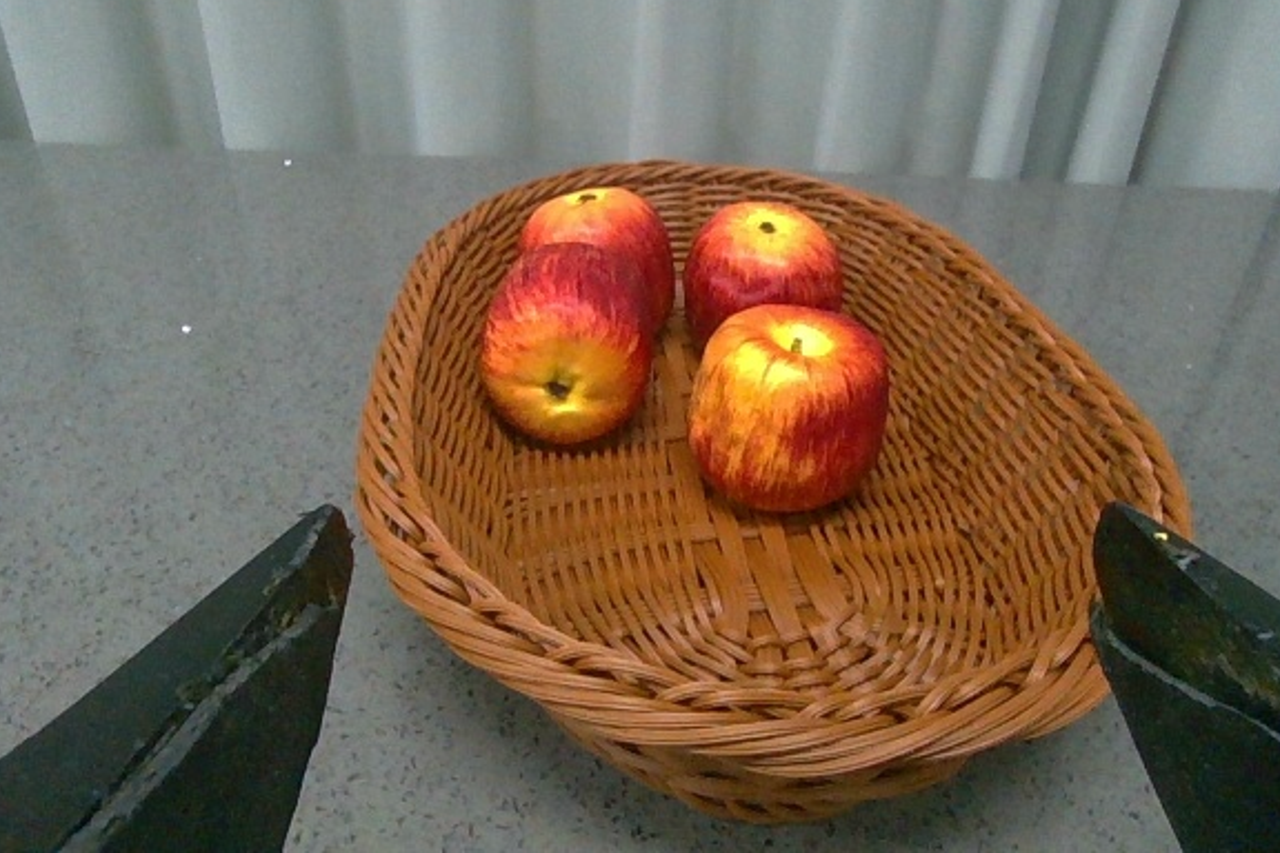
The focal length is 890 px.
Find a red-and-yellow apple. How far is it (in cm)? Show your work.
Location: (790, 403)
Edge pixels: (788, 307), (788, 509)
Span in the image = 509 - 307 = 202 px
Actual span ≈ 6.8 cm
Depth = focal length × actual span / span in the image = 890 × 6.8 / 202 = 30.0 cm
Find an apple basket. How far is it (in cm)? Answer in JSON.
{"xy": [798, 665], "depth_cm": 25.6}
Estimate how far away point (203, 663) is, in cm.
7.2
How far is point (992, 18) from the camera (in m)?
0.64
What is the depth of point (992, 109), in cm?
66.0
